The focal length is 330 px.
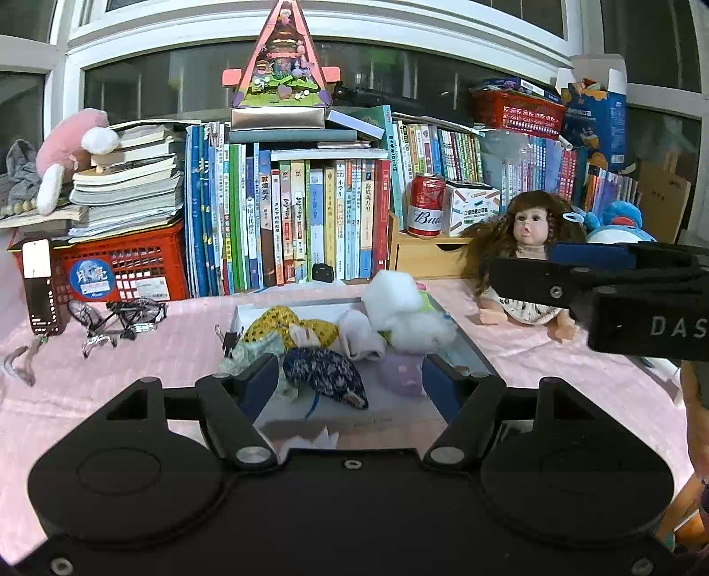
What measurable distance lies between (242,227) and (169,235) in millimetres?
131

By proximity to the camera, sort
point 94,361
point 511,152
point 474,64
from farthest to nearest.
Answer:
point 474,64, point 511,152, point 94,361

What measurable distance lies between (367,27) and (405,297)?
61.4cm

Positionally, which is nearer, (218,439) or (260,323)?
(218,439)

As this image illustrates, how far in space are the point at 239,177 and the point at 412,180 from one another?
0.307 m

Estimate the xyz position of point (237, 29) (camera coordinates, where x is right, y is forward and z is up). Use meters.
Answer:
(-0.248, 0.529, 0.539)

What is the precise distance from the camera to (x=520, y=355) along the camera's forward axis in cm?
42.8

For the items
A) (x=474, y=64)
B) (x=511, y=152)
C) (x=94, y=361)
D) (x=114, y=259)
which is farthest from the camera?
(x=474, y=64)

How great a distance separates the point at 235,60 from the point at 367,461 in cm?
81.7

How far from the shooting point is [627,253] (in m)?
0.146

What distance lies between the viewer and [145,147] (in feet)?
1.430

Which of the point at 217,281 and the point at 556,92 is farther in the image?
the point at 556,92

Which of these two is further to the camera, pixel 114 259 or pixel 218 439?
pixel 114 259

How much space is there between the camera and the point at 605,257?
0.157m

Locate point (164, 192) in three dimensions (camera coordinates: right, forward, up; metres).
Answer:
(-0.287, 0.434, 0.132)

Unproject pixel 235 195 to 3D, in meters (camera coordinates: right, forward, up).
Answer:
(-0.198, 0.522, 0.142)

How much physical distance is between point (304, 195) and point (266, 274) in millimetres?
161

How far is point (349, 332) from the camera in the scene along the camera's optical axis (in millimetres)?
385

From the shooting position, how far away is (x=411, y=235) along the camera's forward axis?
2.049 feet

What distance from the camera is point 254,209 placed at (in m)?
0.544

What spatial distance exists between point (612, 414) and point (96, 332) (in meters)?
0.738

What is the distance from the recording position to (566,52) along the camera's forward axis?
0.630 m

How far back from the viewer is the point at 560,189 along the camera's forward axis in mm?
681
